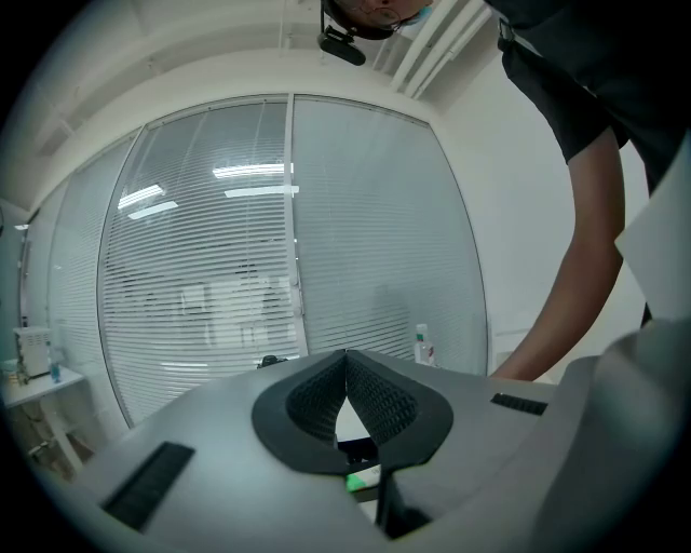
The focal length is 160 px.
Measure the surface at 268,298 to the surface at 335,174, straight line.
Answer: approx. 637 millimeters
From the viewpoint of this shot, is the surface at 455,194 under 2000 millimeters away? True or false?
Answer: true
Report the point-to-point distance between the surface at 355,268 and the surface at 273,309.
Answer: approx. 358 millimeters
How far is the surface at 310,160 from the surface at 455,194?
Answer: approx. 960 millimeters
How far does the camera sit from the surface at 268,298?
Answer: approx. 564 millimeters
i need the depth for the surface at 199,215
Answer: approx. 528 millimeters
Which is closer to the camera if you compare the surface at 273,309 and the surface at 335,174?
Answer: the surface at 273,309
